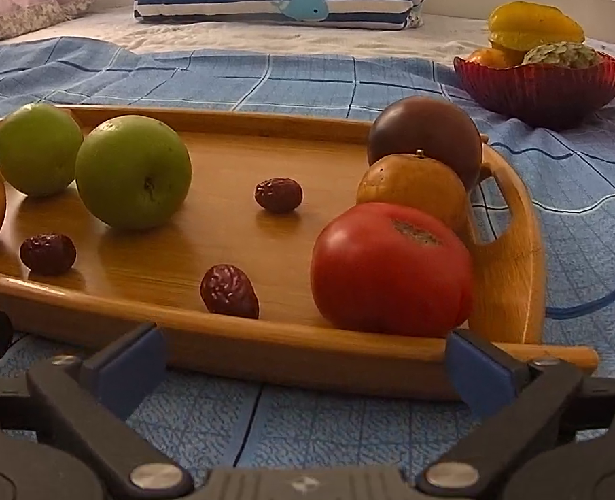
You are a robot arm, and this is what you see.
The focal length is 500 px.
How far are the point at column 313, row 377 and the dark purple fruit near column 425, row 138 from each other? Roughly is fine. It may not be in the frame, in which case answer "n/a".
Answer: 143 millimeters
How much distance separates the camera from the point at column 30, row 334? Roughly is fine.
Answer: 189 millimeters
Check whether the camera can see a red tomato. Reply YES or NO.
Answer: YES
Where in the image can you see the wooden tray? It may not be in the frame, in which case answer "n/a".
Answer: column 300, row 359
